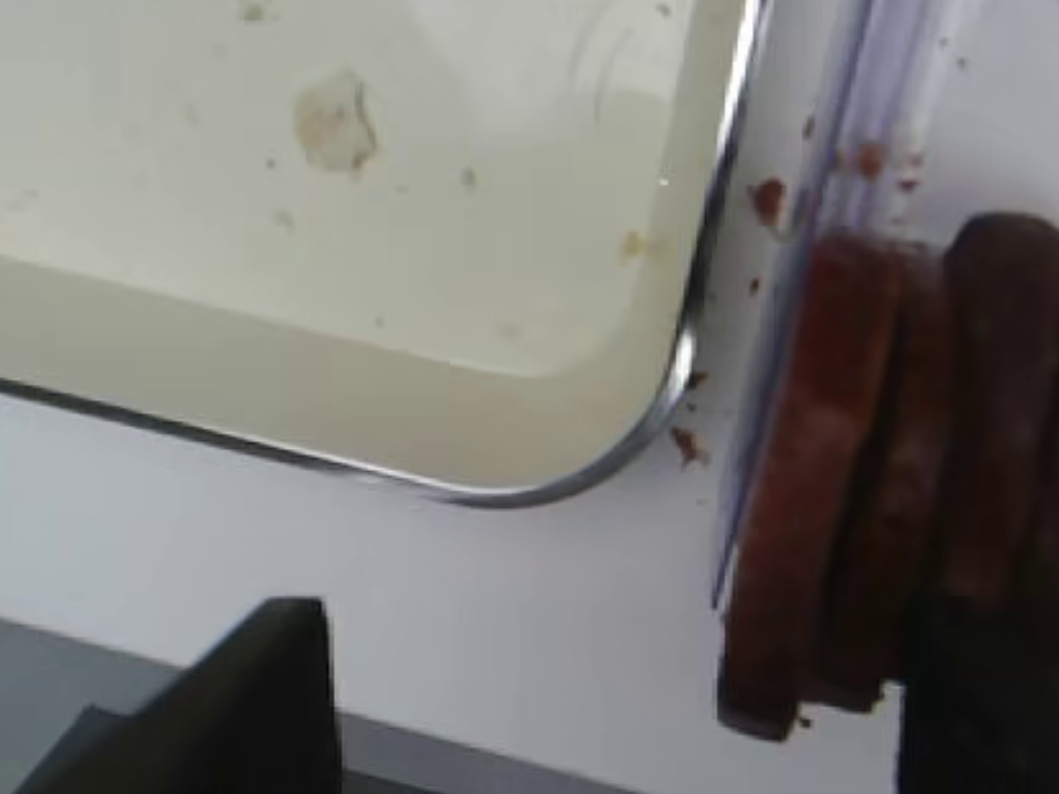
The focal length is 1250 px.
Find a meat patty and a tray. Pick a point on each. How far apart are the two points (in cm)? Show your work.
Meat patty: pixel (852, 289), depth ≈ 13.0 cm
Tray: pixel (62, 204), depth ≈ 19.6 cm
Difference across the image ≈ 11.2 cm
Depth difference = 19.6 - 13.0 = 6.6 cm
Distance = √(difference across the image² + depth difference²) = √(11.2² + 6.6²) = 13.0 cm
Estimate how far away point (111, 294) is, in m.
0.198
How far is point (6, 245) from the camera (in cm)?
20.0
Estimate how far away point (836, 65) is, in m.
0.173
